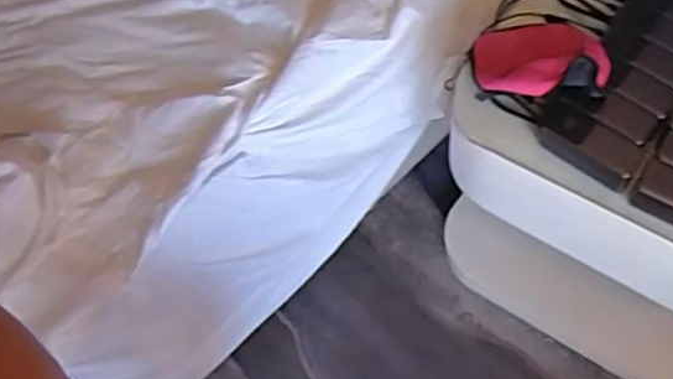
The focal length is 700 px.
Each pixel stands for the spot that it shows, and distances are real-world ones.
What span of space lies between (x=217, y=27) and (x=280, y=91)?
16.9cm

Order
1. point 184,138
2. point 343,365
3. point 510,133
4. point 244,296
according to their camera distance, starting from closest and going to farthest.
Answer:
point 510,133
point 184,138
point 244,296
point 343,365

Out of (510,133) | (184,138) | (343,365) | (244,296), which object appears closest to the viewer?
(510,133)

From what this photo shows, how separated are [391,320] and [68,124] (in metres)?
0.670

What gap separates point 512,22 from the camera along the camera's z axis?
99.2 centimetres

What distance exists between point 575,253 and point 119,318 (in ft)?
2.240

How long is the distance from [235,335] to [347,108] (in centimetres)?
43.4

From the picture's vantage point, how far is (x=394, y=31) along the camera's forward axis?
3.563 feet

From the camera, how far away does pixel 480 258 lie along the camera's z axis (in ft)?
4.578

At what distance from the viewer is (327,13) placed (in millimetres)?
1070

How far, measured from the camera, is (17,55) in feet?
3.826

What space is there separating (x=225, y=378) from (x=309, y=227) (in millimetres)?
348

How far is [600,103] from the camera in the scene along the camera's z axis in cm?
86.8

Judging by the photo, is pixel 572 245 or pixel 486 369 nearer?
pixel 572 245

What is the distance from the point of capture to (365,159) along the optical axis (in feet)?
3.976

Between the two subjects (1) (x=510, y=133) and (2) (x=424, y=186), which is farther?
(2) (x=424, y=186)

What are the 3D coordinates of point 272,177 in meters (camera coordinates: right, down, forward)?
(-0.095, -0.019, 1.095)

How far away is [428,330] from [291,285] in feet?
0.915

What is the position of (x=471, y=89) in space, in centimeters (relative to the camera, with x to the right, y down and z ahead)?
(19.1, -14.0, 96.9)

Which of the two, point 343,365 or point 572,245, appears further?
point 343,365

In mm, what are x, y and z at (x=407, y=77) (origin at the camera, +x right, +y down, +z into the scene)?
(119, -186, 1151)

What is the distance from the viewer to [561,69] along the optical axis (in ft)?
2.911

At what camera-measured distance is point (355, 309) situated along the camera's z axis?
4.561ft
